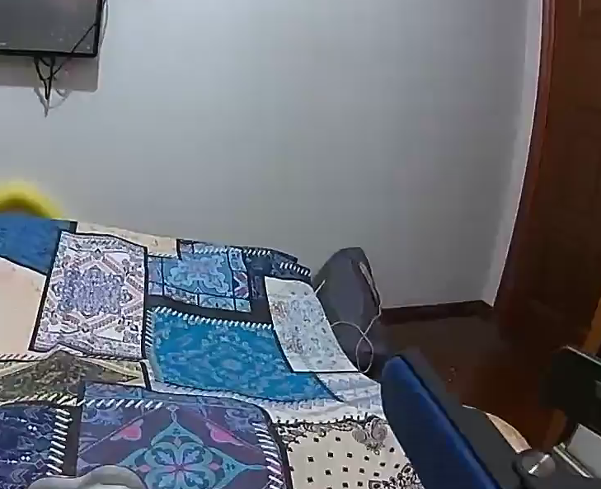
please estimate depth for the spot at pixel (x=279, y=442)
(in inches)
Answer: Somewhere near 19.3 in.
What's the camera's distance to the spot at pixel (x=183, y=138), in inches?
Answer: Close to 62.9 in.
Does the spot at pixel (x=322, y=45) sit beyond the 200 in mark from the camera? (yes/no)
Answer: No.
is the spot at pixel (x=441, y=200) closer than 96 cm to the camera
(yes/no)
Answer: No.
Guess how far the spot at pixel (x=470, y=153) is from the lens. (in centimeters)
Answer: 214.8 cm, roughly.
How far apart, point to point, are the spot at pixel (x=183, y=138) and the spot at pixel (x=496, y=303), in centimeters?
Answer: Looks like 169.0 cm.
